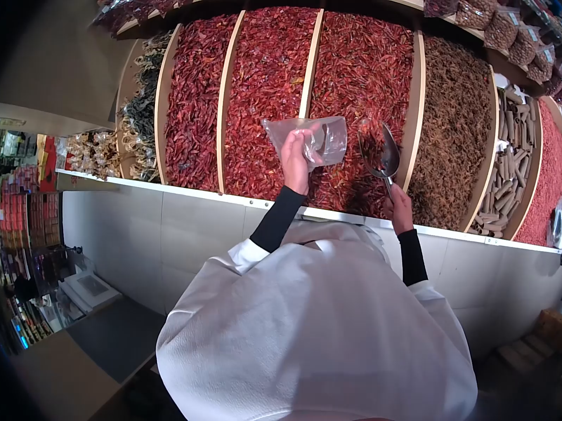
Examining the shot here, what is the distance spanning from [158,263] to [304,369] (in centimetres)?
220.0

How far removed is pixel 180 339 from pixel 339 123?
0.50 meters

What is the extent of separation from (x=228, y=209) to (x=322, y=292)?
1277 mm

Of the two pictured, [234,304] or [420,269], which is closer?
[234,304]

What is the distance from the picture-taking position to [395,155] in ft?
1.50

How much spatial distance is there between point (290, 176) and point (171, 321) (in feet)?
1.00

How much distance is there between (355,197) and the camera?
632mm

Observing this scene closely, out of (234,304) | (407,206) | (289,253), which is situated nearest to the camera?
(234,304)

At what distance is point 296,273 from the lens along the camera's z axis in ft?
1.06

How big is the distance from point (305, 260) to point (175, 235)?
1708mm

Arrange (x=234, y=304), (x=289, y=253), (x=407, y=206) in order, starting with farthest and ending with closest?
(x=407, y=206)
(x=289, y=253)
(x=234, y=304)

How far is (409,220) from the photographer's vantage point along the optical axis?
44.5cm

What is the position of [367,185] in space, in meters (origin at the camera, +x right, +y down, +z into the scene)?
(0.261, -0.078, 0.617)

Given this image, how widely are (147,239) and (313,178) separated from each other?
2083 millimetres

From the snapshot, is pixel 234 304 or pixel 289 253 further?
pixel 289 253

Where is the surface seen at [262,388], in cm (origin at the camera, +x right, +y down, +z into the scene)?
(-2.2, 16.2, 14.8)

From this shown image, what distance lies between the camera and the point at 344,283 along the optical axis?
0.29m

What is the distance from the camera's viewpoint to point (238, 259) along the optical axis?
1.398ft

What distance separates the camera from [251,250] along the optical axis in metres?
0.43

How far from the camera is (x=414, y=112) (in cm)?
47.1

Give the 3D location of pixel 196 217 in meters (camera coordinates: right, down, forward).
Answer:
(-0.670, 0.056, 1.616)

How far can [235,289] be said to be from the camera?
0.31 meters

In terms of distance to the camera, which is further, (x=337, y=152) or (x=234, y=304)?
(x=337, y=152)
